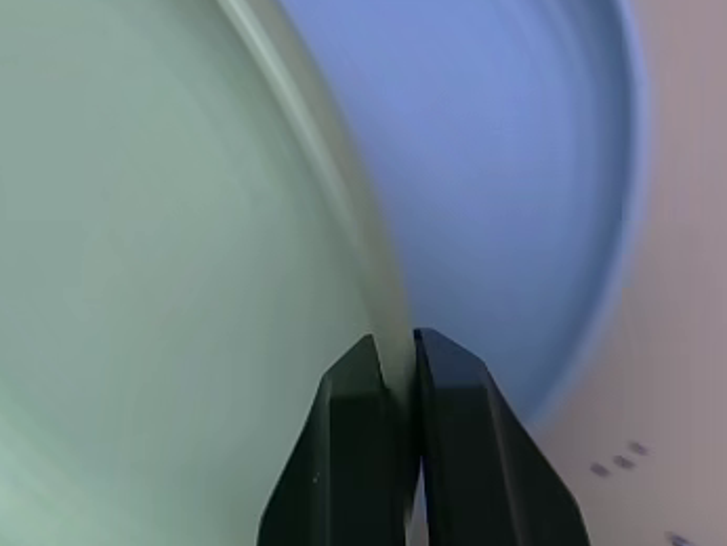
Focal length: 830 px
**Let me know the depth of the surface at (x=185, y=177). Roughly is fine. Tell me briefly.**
The z-distance from the camera to the surface at (x=185, y=177) is 0.14 m.

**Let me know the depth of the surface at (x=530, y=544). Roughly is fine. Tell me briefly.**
The z-distance from the camera to the surface at (x=530, y=544) is 0.08 m.

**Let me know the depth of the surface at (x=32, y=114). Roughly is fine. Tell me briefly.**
The z-distance from the camera to the surface at (x=32, y=114) is 0.15 m.

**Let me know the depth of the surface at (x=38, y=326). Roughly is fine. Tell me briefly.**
The z-distance from the camera to the surface at (x=38, y=326) is 0.18 m.

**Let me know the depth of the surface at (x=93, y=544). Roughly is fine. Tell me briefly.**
The z-distance from the camera to the surface at (x=93, y=544) is 0.18 m.

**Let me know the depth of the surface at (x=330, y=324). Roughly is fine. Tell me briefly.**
The z-distance from the camera to the surface at (x=330, y=324) is 0.13 m.

